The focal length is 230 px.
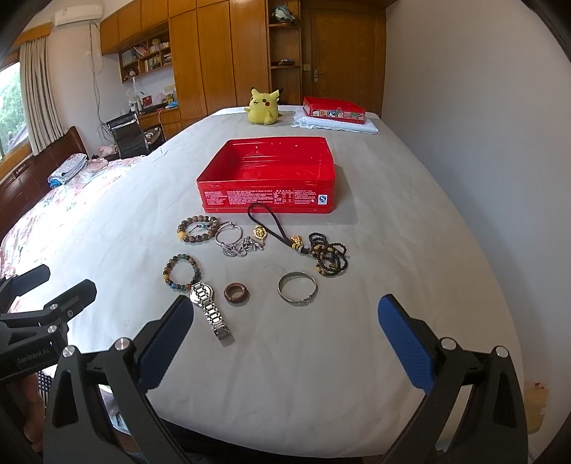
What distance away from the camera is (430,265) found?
0.965ft

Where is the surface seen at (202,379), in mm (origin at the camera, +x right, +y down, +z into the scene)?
(-90, 158, 190)

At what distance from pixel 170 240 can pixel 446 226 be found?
51.8cm

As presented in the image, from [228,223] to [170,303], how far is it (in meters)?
0.172

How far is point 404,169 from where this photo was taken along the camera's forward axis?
1.787 ft

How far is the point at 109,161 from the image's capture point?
1.918m

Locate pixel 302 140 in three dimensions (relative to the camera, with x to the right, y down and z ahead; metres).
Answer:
(0.041, -0.229, 0.525)

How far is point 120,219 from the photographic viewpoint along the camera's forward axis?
1.347 feet

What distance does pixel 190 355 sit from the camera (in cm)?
21.0

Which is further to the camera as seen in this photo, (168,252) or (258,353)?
(168,252)

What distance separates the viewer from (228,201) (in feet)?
1.279

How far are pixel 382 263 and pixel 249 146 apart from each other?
427 millimetres

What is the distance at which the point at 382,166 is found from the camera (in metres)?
0.551

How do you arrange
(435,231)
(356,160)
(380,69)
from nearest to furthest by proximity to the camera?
(435,231), (356,160), (380,69)

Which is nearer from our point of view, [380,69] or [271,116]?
[271,116]

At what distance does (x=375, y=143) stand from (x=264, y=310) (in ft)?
2.231

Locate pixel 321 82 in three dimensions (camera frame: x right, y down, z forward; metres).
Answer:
(0.436, -1.846, 2.297)

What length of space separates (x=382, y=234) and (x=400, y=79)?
2.282 metres

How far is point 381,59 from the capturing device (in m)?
1.951

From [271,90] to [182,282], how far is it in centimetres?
228.1

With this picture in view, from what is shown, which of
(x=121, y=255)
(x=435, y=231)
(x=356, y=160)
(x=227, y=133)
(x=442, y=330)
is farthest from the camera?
(x=227, y=133)

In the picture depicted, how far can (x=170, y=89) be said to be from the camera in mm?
2402

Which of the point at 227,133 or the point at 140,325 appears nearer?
the point at 140,325
